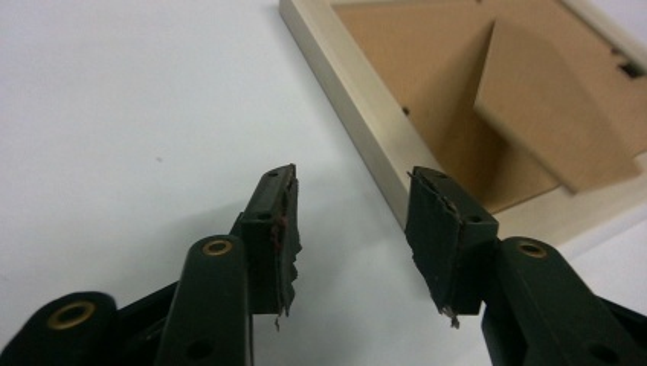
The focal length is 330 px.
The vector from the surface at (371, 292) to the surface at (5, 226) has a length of 14.1 cm.
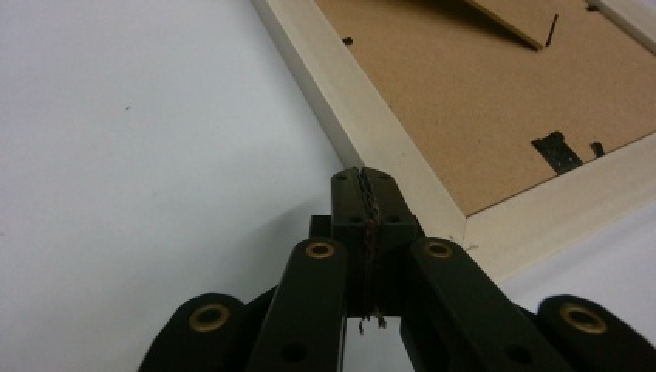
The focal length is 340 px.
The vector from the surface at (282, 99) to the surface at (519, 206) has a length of 11.3 cm.
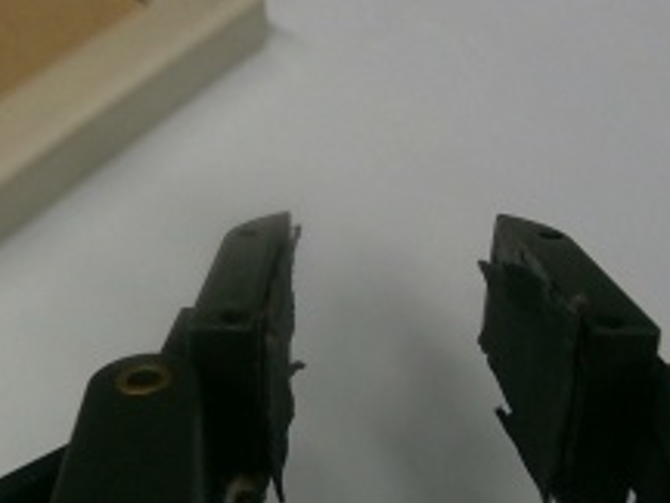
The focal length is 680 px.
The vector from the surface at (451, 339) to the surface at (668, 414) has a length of 9.5 cm.
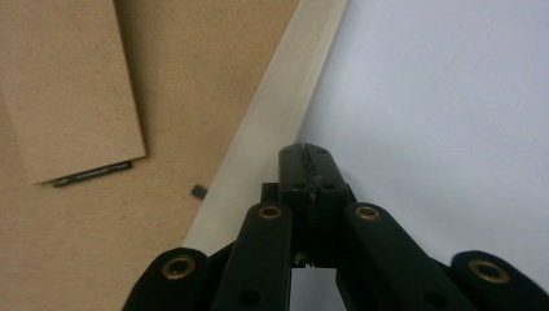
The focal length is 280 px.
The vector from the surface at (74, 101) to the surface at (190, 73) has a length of 6.2 cm.
